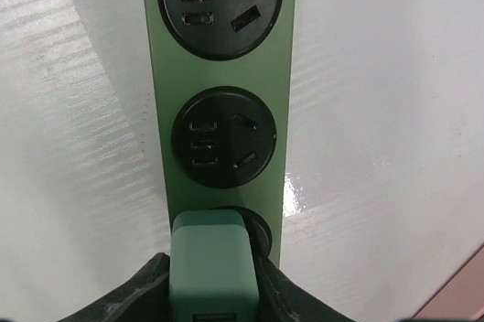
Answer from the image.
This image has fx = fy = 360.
If the items were listed from top to bottom as they appear in the image, would the teal plug come after the green power strip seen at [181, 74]? yes
In pixel coordinates with the origin at the top-left and y increasing downward, which has the smaller y value: the teal plug or the green power strip? the green power strip
